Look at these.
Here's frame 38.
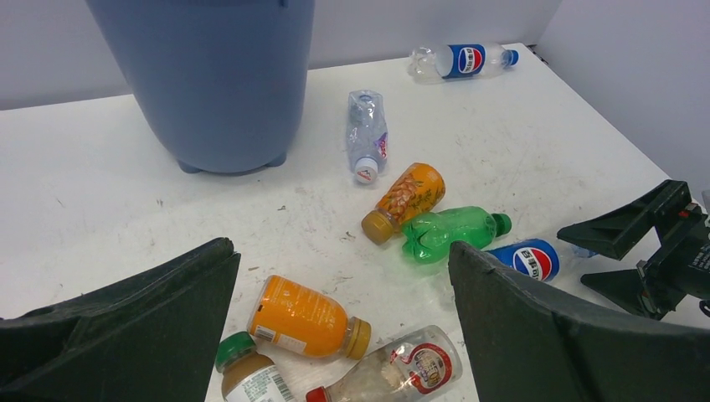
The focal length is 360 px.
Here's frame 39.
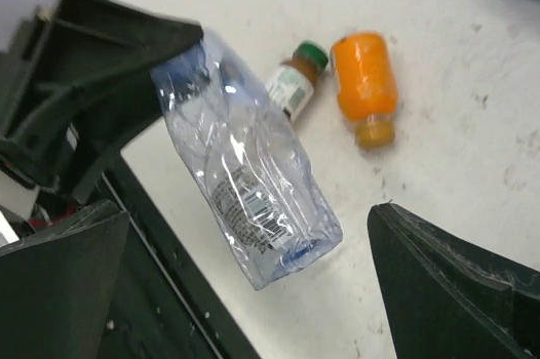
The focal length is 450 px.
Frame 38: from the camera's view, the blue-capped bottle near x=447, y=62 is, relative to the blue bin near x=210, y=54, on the right.
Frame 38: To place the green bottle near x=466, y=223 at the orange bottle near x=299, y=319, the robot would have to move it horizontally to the left in the image.
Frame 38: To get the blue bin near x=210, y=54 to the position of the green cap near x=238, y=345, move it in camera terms 0.022 m right, 0.265 m down and 0.010 m forward.
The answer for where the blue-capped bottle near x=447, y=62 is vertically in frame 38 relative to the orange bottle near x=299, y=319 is up.
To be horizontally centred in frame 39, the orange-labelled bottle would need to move left.
